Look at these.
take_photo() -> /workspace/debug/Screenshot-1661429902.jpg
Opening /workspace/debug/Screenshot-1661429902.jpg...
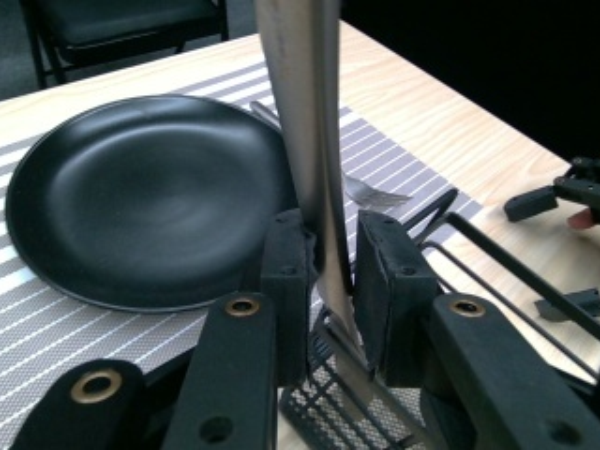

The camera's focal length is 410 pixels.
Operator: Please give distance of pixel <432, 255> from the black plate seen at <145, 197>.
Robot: 8.9 inches
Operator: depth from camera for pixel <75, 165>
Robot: 12.1 inches
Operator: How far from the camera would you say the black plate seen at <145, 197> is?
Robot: 12.0 inches
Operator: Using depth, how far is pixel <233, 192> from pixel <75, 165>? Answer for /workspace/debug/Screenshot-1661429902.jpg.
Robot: 4.7 inches
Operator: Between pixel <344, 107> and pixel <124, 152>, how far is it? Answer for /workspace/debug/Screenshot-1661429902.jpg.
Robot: 8.8 inches
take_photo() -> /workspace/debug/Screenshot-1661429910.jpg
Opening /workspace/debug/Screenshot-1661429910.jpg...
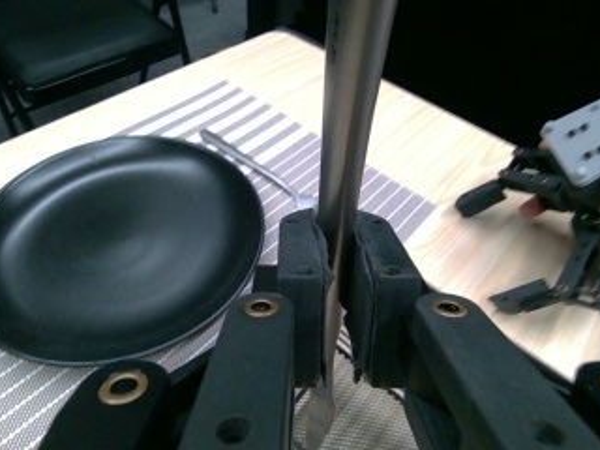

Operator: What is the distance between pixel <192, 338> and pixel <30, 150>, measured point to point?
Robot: 10.1 inches
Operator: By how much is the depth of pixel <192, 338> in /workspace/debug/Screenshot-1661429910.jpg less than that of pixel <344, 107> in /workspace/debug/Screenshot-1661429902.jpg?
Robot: 6.1 inches
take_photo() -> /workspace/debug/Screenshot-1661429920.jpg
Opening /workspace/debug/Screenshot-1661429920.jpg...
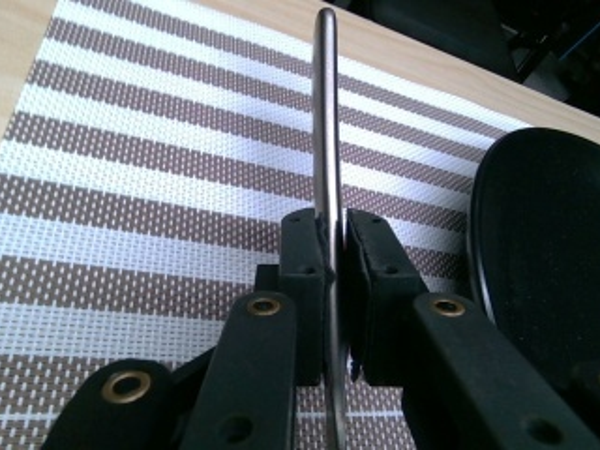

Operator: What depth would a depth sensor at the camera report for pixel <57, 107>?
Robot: 4.8 inches
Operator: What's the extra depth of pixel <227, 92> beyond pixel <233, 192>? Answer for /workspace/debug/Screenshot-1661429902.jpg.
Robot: 3.8 inches
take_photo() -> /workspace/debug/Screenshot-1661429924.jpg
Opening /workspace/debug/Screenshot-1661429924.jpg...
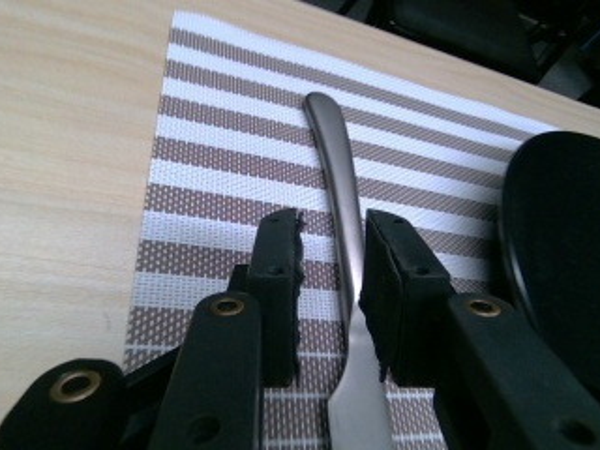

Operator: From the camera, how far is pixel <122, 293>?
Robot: 4.8 inches
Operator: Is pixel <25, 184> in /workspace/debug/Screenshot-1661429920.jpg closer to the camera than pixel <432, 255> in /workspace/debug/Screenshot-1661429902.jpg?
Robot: Yes
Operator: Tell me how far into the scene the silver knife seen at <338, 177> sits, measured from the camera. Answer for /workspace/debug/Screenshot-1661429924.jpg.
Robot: 6.6 inches
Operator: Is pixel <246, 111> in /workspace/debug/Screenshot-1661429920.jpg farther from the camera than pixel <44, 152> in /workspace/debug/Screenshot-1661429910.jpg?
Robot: No
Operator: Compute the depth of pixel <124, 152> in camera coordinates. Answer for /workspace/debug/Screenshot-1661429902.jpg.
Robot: 12.9 inches
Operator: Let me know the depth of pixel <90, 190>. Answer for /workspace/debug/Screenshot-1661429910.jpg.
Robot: 13.3 inches
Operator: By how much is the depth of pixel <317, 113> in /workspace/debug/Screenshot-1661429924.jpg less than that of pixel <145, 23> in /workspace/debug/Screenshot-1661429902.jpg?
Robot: 28.1 inches
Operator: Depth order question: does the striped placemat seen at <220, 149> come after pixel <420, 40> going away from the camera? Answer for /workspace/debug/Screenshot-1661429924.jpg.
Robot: No
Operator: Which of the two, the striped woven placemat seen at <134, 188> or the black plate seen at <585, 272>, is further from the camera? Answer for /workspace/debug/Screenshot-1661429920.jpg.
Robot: The black plate
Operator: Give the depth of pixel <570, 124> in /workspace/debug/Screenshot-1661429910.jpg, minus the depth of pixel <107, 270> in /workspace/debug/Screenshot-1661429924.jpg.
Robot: 5.2 inches
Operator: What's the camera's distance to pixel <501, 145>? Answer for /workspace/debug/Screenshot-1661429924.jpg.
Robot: 9.6 inches
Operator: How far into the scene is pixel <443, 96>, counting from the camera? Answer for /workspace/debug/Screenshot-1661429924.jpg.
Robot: 9.7 inches
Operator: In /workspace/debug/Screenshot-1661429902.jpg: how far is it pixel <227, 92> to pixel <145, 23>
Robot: 25.0 inches
